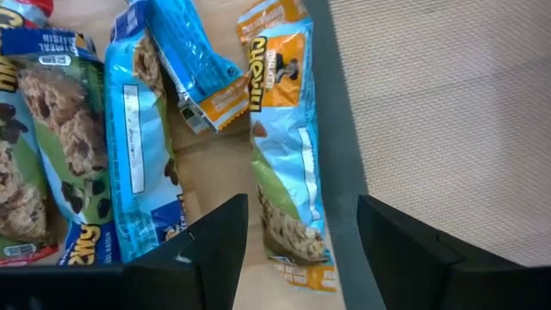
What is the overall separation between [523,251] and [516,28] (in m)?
0.124

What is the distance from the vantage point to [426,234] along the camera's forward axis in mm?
71

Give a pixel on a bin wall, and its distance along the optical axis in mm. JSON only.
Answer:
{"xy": [341, 112], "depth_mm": 146}

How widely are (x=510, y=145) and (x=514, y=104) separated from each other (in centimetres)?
2.3

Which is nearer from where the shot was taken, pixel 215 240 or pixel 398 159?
pixel 215 240

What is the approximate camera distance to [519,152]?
0.153 meters

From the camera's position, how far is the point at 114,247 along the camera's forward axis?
0.123 m

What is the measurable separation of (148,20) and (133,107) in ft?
0.118

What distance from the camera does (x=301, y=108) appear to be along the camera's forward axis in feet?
0.408

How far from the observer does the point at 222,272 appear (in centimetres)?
7.4

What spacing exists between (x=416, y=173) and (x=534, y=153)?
0.226 ft

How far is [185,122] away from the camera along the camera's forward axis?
0.141 meters

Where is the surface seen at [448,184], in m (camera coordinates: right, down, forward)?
(0.093, 0.015, 0.152)

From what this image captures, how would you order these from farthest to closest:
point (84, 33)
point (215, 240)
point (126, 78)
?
1. point (84, 33)
2. point (126, 78)
3. point (215, 240)

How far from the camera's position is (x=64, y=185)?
0.381ft

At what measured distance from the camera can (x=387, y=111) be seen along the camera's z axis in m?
0.147

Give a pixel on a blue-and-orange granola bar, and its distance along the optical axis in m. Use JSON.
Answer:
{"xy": [288, 147], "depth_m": 0.125}

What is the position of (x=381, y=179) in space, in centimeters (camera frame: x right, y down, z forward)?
(5.6, 1.2, 14.9)

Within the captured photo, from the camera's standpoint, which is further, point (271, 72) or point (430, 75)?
point (430, 75)
